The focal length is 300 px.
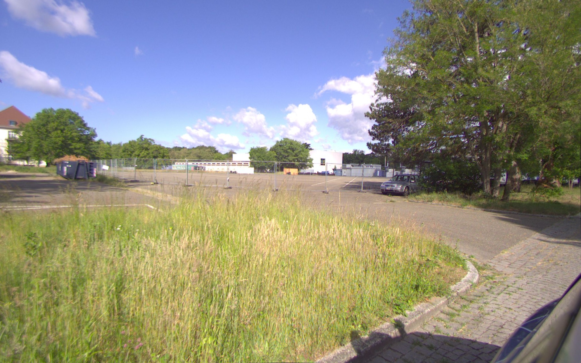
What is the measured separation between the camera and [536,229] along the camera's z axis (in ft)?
28.9

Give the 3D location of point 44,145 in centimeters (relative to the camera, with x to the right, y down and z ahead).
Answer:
(-4798, -627, 5940)

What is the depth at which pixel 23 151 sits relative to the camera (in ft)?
235

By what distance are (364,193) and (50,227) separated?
18.5 meters

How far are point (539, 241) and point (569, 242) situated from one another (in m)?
0.59

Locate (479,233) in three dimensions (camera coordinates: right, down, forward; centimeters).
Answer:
(503, 138, 783)

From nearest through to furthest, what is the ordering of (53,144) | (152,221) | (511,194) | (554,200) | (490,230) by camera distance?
(152,221), (490,230), (554,200), (511,194), (53,144)

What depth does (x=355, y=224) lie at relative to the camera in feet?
22.2

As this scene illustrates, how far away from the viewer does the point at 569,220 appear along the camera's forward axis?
36.3 feet

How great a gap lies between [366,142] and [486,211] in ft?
44.0

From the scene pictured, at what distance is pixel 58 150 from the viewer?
60.9 meters

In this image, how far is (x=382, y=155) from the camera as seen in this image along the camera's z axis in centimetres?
2382

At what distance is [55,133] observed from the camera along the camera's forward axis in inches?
2435

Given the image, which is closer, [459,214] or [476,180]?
[459,214]

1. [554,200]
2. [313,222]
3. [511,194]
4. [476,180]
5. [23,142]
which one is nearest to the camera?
[313,222]

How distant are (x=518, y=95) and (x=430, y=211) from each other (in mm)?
6230

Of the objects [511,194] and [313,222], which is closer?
[313,222]

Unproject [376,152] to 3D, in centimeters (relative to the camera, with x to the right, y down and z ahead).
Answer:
(758, -207, 2536)

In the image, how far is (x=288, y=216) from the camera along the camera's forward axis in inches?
225

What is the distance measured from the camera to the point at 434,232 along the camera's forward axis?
783 cm

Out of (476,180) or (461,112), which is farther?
(476,180)

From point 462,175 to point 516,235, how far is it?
9910mm

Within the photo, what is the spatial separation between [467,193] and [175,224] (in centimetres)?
1691
